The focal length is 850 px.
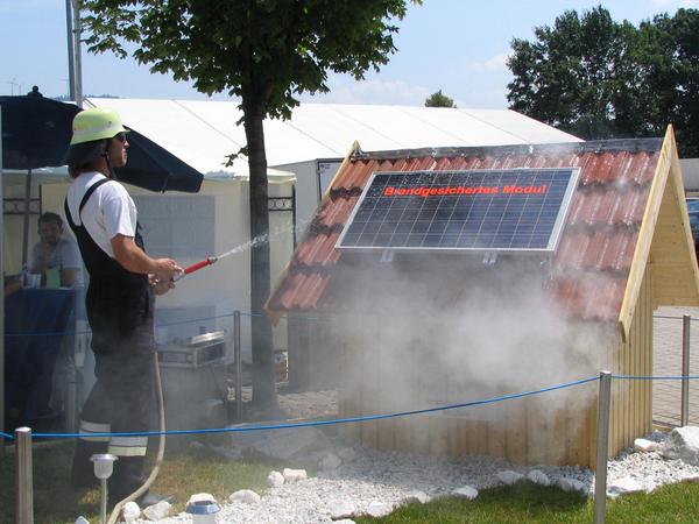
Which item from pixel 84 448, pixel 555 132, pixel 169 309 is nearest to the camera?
pixel 84 448

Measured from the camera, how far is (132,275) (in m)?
5.00

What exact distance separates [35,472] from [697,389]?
664cm

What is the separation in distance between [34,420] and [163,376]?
1.07m

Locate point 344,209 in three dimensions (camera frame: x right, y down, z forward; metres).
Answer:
(-0.04, -0.44, 7.01)

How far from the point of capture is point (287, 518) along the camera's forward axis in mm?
5000

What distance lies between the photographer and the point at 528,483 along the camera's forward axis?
550 cm

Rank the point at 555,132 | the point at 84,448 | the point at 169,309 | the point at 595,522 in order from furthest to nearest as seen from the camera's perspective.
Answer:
1. the point at 555,132
2. the point at 169,309
3. the point at 84,448
4. the point at 595,522

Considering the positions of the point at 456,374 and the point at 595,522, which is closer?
the point at 595,522

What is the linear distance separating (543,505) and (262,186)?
4.00 metres

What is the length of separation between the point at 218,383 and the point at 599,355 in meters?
3.41

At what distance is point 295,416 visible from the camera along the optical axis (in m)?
7.85

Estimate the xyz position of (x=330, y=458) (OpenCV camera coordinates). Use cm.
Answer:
(-14, 140, 607)

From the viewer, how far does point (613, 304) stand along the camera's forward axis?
17.2 feet

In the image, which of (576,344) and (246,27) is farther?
(246,27)

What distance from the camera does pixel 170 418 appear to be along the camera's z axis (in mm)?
7176

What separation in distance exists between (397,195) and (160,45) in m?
2.45

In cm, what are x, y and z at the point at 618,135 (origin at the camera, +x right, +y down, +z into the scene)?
(2045, -963, 6494)

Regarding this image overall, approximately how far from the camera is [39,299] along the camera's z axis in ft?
23.2

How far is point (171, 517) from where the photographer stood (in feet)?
16.5

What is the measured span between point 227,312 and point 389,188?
403cm

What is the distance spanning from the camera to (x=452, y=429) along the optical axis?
6.14 metres

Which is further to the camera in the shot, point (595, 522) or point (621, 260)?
point (621, 260)
